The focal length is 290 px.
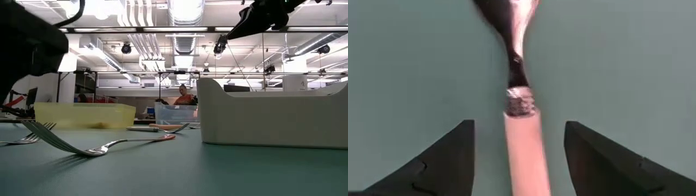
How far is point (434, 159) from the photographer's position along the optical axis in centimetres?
7.1

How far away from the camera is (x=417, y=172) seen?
2.53 inches

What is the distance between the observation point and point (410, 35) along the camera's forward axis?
3.67 inches

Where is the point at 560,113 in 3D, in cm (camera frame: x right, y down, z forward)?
(1.5, 0.6, 12.0)

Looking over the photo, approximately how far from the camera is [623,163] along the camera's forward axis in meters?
0.07

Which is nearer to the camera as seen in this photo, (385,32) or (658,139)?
(385,32)

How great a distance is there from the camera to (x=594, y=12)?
4.10 inches

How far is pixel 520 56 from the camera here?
10.3 cm

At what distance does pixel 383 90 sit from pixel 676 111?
12.0cm

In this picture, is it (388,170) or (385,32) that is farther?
(388,170)

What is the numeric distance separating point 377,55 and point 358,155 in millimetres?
42

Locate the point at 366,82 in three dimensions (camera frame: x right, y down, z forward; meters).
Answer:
(-0.055, -0.005, 0.097)

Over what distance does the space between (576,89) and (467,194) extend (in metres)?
0.06

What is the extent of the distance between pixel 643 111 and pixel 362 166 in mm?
118

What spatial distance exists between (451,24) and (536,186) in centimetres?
7.1

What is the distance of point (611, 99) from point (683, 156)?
0.172ft

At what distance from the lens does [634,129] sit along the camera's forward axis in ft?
0.43

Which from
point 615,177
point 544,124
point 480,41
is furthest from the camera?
point 544,124

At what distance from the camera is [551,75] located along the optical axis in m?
0.11

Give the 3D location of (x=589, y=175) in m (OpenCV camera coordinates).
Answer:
(0.019, 0.022, 0.087)

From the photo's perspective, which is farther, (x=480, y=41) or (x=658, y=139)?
(x=658, y=139)

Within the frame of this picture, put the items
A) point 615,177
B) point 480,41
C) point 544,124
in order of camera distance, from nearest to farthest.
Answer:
point 615,177 → point 480,41 → point 544,124

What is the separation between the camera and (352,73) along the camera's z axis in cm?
9.4
